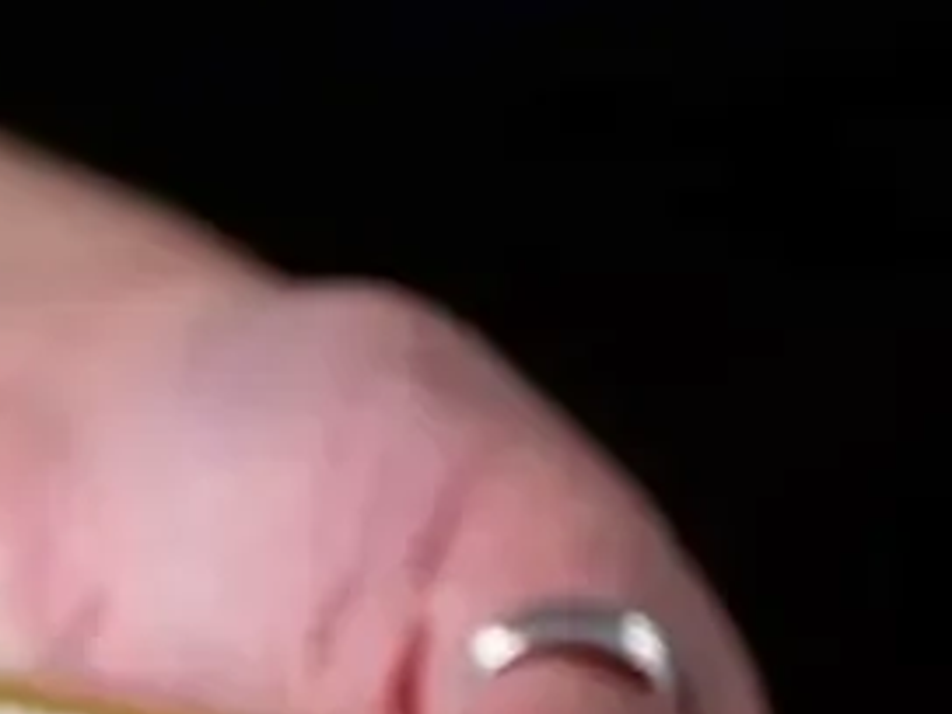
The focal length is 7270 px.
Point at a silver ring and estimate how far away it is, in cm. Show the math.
Position in the image: (586, 642)
Opposite edges: (477, 631), (677, 656)
Size in pixels = sqrt((677 - 477)^2 + (656 - 631)^2) = 202 px
True size ≈ 2.0 cm
Distance = focal length * true size / size in pixels = 7270 * 2.0 / 202 = 72.0 cm
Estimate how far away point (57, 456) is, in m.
0.836
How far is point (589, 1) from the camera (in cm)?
103.8
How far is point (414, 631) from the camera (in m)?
0.756
